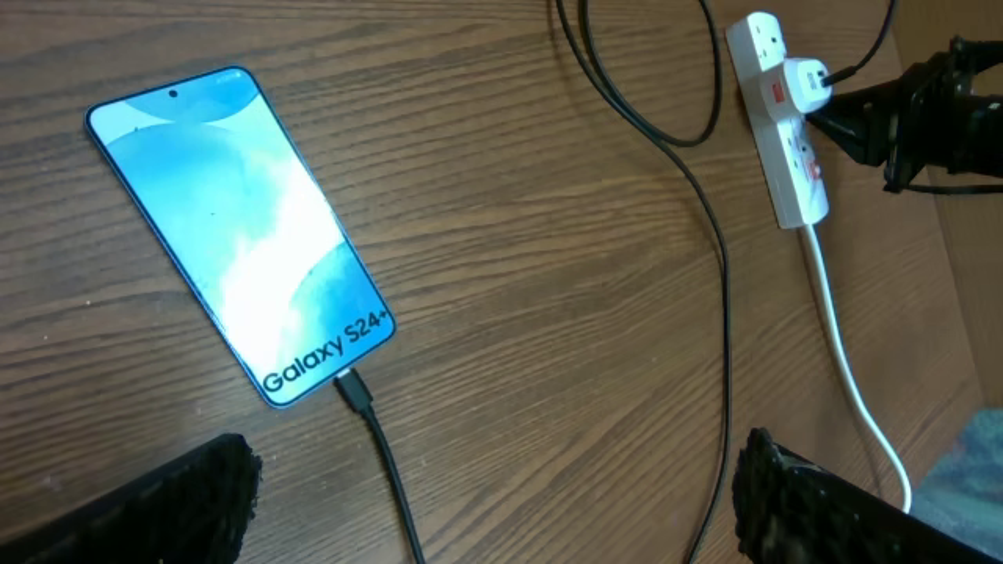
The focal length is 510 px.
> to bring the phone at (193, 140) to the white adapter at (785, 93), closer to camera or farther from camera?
farther
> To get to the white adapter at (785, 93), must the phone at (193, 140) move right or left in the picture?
right
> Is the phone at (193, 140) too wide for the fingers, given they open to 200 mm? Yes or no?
No.
